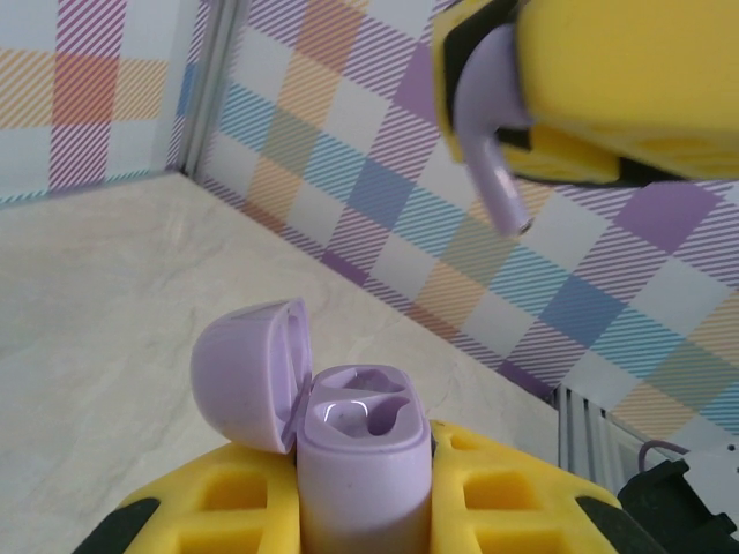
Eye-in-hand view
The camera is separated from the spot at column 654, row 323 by 63.7 cm.
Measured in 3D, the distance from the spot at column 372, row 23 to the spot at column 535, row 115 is 66.5 cm.
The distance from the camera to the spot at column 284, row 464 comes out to 6.9 cm.
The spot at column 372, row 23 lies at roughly 63.9 cm from the camera.
